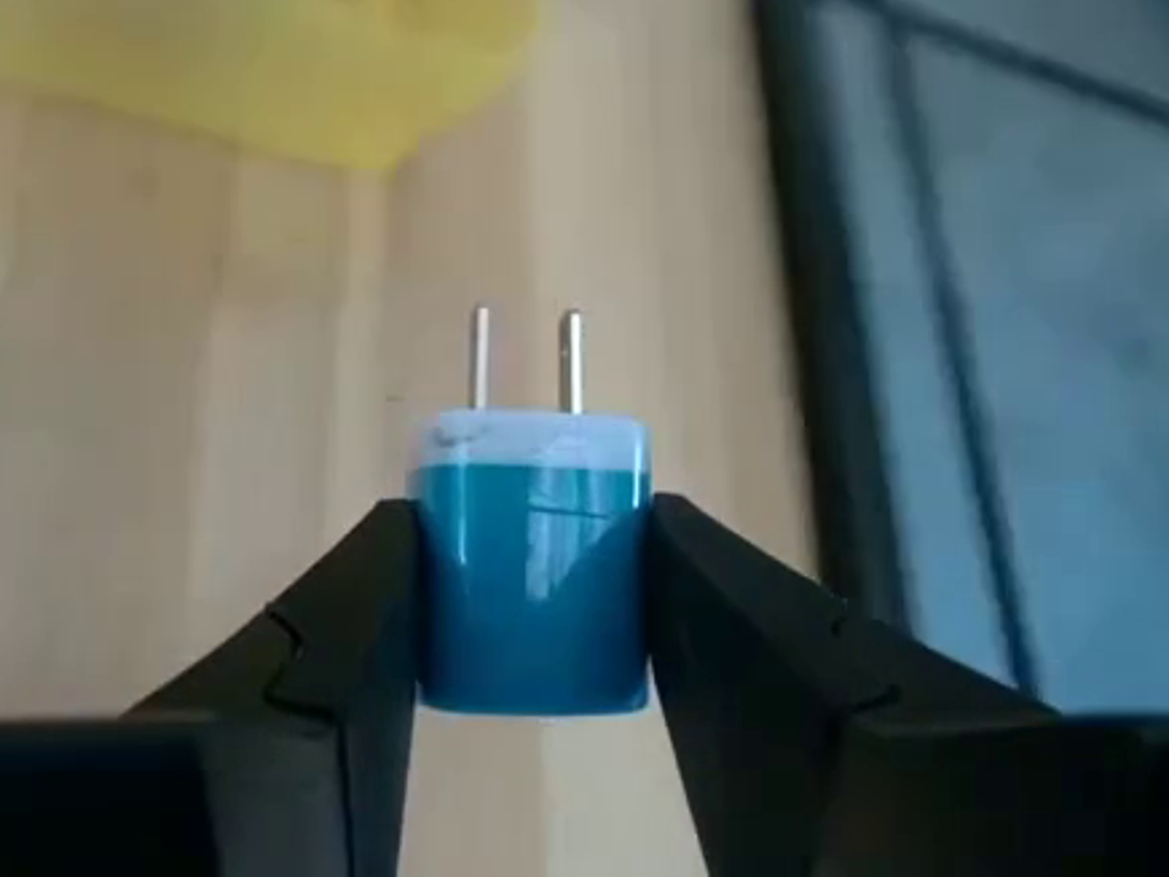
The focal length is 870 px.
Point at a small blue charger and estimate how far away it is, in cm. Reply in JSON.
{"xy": [529, 478], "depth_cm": 9.7}
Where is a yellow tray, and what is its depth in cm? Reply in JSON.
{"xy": [315, 49], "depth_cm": 19.8}
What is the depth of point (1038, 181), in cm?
186.9
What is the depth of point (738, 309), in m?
0.297
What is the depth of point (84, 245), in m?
0.217
